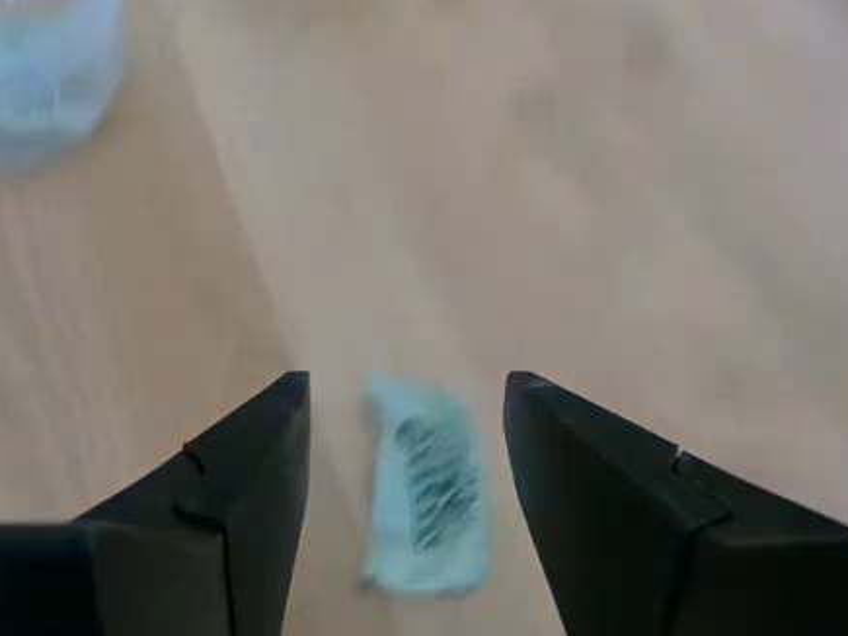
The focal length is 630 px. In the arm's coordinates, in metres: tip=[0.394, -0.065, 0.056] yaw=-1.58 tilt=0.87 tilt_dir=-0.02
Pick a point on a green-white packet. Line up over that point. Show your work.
Green-white packet: at (424, 490)
Going straight down, the gripper lands at: (383, 480)
Gap right in the picture ≈ 0.011 m
Gap up in the picture ≈ -0.002 m
Picture right, in the arm's axes = (cos(yaw), sin(yaw)) = (cos(-1.58), sin(-1.58)) = (-0.009, -1.000)
Picture up, in the arm's axes = (-sin(yaw), cos(yaw)) = (1.000, -0.009)
Move = gap right · picture right + gap up · picture up = 0.011 · (-0.009, -1.000) + (-0.002) · (1.000, -0.009) = (-0.002, -0.011) m
Goal = tip + move = (0.394, -0.065) + (-0.002, -0.011) = (0.392, -0.076) m
Length of the move = √((-0.002)² + (-0.011)²) = 0.011 m
Lined up before moving (within 0.02 m)? 0.011 < 0.02, so yes
